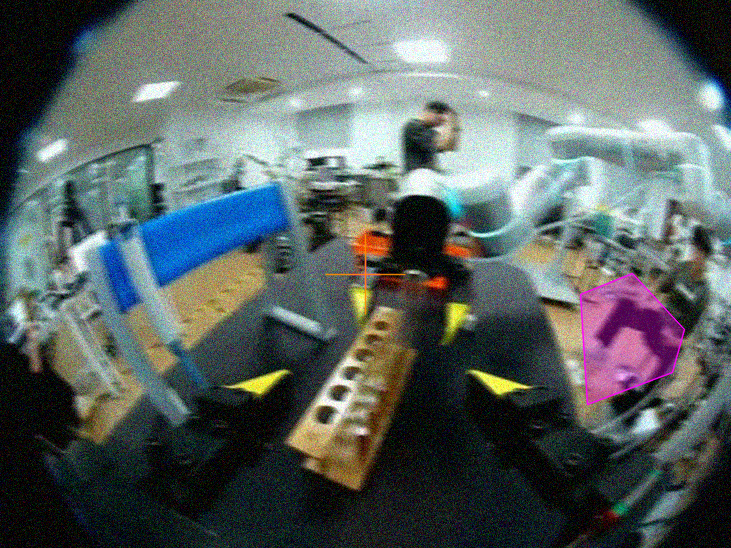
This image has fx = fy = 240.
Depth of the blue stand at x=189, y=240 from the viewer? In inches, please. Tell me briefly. That's 7.8 inches.
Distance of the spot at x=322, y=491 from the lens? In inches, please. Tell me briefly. The spot at x=322, y=491 sits about 7.6 inches away.
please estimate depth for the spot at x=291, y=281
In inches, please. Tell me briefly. The depth is 23.6 inches.
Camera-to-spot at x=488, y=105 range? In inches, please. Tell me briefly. About 140.8 inches from the camera.
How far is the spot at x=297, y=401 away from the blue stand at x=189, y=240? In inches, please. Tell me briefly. About 10.0 inches, straight-line.
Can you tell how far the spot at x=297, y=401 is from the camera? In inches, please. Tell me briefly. I'd say 12.0 inches.
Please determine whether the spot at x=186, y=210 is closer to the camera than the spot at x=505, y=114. yep
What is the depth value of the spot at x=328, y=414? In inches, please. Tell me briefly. The camera is 11.3 inches from the spot at x=328, y=414.
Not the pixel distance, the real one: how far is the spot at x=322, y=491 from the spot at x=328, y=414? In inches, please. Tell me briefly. Approximately 4.4 inches.
